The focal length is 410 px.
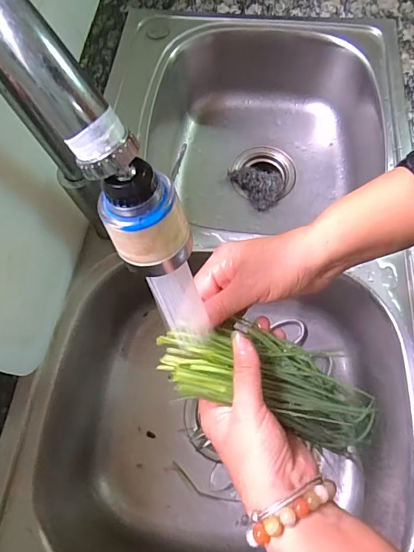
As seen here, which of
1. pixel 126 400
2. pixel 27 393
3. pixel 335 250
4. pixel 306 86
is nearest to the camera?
pixel 335 250

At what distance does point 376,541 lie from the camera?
0.273 metres

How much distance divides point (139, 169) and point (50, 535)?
0.367 m

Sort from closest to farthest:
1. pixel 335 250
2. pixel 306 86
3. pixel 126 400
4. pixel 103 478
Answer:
pixel 335 250 → pixel 103 478 → pixel 126 400 → pixel 306 86

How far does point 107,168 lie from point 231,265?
16.7 cm

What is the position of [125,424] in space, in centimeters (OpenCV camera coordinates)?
(-10.1, 17.9, 56.4)

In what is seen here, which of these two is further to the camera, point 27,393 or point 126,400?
point 126,400

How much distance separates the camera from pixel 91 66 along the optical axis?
56.7 cm

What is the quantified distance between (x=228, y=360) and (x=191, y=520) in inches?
11.02

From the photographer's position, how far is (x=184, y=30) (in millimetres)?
581

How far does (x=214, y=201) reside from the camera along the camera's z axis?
0.646 metres

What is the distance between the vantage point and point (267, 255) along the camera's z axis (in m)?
0.300

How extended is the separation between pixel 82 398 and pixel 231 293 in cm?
33.6

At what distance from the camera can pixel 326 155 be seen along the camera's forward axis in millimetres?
661

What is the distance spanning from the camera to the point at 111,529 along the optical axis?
1.629 feet

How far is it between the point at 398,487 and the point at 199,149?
0.534 meters

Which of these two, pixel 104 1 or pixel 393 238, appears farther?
pixel 104 1

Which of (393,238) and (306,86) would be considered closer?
(393,238)

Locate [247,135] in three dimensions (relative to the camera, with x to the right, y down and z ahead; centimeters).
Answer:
(7.5, -25.9, 68.9)

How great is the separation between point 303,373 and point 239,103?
0.526m

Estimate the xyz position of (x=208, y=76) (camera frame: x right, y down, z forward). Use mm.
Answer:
(4, -342, 638)

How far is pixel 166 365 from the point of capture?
1.039ft

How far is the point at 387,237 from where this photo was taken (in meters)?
0.301
